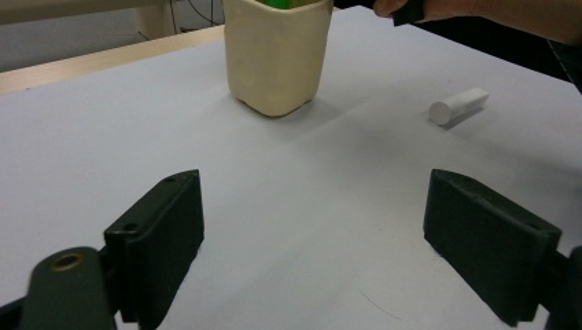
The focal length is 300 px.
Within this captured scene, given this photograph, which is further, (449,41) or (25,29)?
(25,29)

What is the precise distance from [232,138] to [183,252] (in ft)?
0.712

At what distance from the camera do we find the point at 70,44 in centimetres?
176.6

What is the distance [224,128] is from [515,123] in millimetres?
348

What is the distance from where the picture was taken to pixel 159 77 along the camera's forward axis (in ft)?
1.171

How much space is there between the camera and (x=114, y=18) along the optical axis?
2093 mm

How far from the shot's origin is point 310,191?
0.822 ft

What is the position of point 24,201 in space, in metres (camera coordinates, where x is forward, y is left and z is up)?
(0.216, 0.195, -0.027)

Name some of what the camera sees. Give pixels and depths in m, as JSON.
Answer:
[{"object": "cup", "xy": [279, 57], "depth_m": 0.261}, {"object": "short white cylinder", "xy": [459, 105], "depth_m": 0.333}]

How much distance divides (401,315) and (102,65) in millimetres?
455

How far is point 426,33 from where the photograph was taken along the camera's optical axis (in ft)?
1.819

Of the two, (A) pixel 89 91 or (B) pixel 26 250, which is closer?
(B) pixel 26 250

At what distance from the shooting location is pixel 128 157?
0.844 ft

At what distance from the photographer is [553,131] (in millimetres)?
355

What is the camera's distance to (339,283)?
0.195 meters

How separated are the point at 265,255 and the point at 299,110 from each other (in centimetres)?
18.0

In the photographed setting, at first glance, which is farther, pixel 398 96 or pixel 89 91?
pixel 398 96

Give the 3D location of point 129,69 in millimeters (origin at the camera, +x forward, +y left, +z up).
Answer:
(364, 197, 117)
